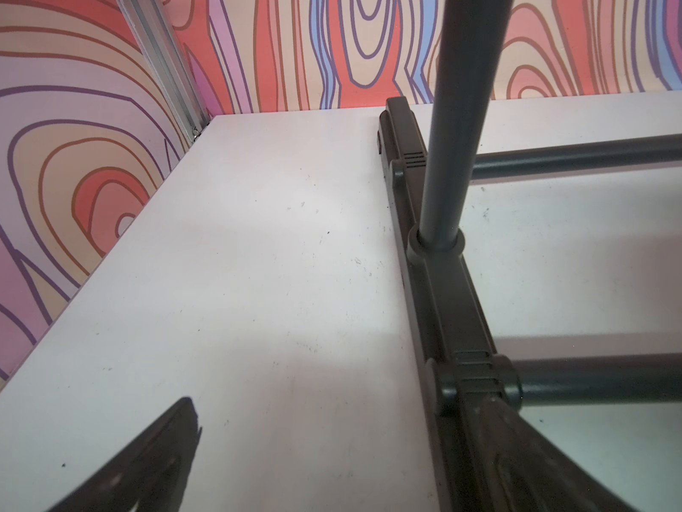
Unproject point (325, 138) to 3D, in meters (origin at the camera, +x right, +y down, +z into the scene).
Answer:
(-0.018, -0.133, 0.343)

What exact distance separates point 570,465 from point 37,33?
439 millimetres

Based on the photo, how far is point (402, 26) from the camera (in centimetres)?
34.6

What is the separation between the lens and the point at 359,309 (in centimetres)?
19.7

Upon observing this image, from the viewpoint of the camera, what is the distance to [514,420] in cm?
8.2

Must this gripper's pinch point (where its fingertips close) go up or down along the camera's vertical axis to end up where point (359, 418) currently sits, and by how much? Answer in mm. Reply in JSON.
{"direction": "down", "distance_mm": 34}

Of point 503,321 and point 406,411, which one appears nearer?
point 406,411

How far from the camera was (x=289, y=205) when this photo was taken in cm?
27.1

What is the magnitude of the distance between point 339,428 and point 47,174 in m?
0.33

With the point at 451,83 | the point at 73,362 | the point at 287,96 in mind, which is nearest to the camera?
the point at 451,83

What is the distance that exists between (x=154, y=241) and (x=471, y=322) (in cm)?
26.7

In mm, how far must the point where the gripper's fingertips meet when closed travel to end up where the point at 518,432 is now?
53

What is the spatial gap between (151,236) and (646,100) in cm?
54.6

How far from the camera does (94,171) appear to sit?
0.30 m

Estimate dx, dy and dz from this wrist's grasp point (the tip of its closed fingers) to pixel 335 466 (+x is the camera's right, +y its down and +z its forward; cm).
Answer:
(-0.1, 5.0, 5.0)

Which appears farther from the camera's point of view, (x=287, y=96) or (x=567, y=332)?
(x=287, y=96)

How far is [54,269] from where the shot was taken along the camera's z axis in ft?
0.88

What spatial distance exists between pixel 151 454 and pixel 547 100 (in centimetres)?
46.1

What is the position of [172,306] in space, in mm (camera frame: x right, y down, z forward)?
(-128, 35, 214)

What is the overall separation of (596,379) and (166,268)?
0.936 ft

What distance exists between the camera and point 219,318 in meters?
0.20

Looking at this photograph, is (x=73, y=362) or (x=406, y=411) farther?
(x=73, y=362)

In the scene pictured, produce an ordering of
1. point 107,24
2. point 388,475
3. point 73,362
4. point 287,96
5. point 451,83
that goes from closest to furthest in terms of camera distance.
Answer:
point 451,83 → point 388,475 → point 73,362 → point 107,24 → point 287,96

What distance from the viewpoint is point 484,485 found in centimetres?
11.1

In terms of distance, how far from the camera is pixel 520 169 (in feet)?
0.71

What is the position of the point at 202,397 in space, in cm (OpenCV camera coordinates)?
(-8.4, 8.0, 17.2)

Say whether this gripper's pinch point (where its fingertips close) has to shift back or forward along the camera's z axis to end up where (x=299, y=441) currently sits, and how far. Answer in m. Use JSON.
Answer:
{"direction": "forward", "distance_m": 0.058}
